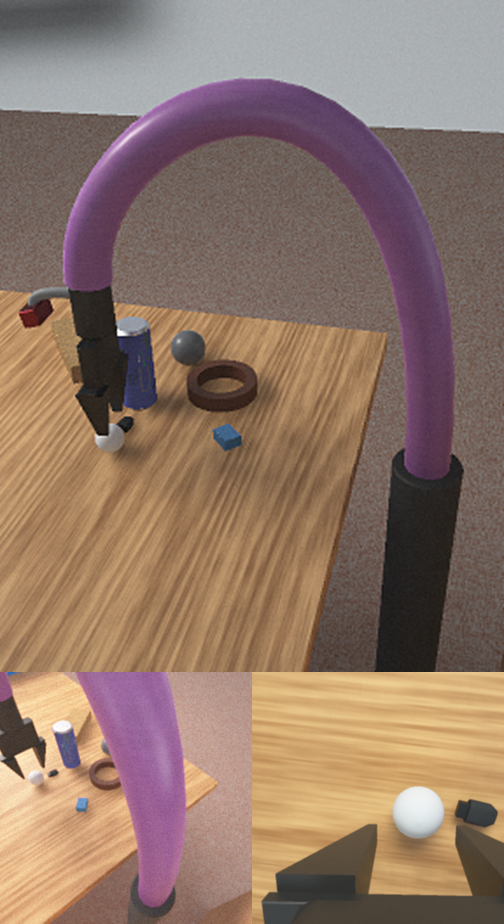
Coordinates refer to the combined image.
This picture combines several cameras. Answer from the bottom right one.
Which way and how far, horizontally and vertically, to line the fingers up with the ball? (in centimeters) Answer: Approximately 0.1 centimeters to the right and 1.2 centimeters up.
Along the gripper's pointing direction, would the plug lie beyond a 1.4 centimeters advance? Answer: Yes
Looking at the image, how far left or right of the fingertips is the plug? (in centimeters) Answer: 5.0 centimeters to the right to line up with the plug.
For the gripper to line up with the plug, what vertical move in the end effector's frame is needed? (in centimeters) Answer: The plug is 0.3 centimeters up.
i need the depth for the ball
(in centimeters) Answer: Around 17.2 centimeters.
